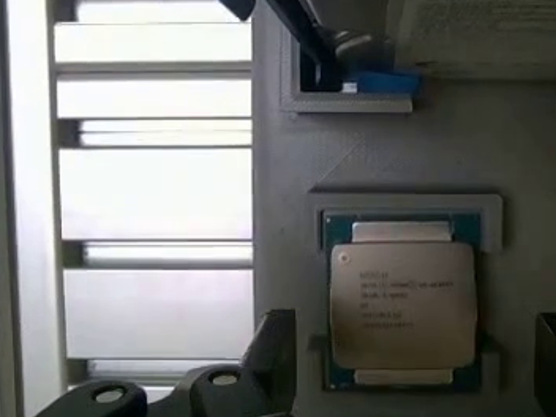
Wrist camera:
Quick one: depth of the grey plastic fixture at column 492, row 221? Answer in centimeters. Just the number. 17.5
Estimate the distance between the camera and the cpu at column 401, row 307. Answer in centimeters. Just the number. 18.0
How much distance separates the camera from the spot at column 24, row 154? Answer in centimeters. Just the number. 21.5
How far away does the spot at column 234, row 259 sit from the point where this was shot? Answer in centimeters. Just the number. 20.8
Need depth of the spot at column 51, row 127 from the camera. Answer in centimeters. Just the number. 21.1
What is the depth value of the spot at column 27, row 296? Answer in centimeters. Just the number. 22.2
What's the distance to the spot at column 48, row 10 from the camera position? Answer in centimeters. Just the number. 20.6
